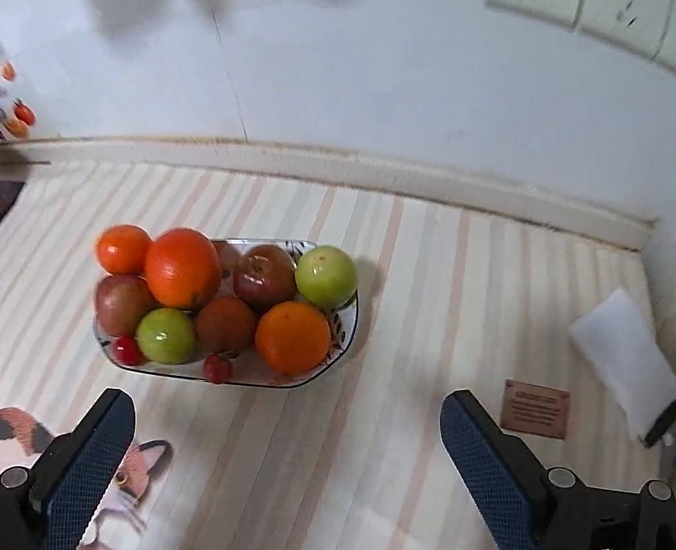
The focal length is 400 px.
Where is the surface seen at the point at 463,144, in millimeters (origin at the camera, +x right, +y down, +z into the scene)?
(142, -143, 411)

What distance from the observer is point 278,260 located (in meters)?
0.356

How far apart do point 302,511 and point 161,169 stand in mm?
489

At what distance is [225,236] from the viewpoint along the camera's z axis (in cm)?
45.6

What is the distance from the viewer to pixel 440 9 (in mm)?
290

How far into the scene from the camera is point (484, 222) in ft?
1.495

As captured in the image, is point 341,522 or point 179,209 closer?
point 341,522

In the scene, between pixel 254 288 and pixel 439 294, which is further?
pixel 439 294

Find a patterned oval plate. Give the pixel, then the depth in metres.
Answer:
(350, 325), 0.357 metres

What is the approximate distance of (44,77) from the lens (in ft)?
1.402

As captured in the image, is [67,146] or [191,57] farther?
[67,146]

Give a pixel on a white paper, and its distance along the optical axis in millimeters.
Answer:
[624,354], 339 millimeters

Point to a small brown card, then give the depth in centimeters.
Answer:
[535, 412], 32.9 centimeters

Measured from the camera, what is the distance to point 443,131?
0.405 metres

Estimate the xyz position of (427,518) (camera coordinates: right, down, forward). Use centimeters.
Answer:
(8.1, 20.1, 28.4)

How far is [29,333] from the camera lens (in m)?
0.386

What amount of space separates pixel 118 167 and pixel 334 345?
0.457 meters

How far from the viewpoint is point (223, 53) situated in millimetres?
378

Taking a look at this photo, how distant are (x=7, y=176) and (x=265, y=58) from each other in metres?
0.620

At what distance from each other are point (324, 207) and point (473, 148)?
0.621 feet
